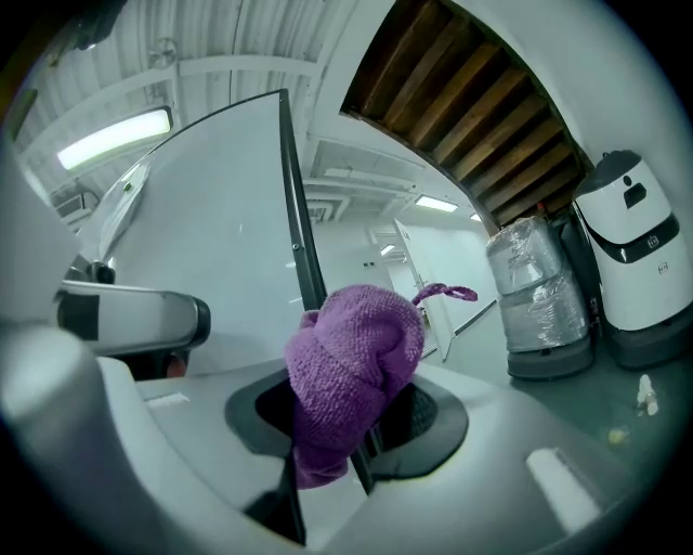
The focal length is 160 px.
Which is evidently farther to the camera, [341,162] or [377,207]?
[377,207]

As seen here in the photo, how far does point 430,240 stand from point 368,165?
1.98 m

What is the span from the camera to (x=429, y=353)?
2.21 m

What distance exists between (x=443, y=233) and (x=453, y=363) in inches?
106.66

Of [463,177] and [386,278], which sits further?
[386,278]

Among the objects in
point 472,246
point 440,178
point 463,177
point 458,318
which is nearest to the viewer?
point 463,177

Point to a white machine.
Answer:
(633, 260)

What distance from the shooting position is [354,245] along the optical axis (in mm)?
2309

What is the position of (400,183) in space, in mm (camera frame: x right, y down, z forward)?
(705, -1237, 1989)

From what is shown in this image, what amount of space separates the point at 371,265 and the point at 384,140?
153.9cm

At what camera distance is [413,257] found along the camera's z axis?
2325 mm

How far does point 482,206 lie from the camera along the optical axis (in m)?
1.44

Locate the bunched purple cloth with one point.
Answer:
(352, 352)

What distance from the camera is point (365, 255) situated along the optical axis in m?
2.33

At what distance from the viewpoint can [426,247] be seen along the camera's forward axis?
9.564 ft

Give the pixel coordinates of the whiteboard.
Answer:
[216, 250]

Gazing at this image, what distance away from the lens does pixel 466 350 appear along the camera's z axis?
6.931 feet

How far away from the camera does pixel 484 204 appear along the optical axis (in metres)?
1.45

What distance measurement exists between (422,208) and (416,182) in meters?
1.44

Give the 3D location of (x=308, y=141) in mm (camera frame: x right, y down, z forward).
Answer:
(-344, -1158, 1164)
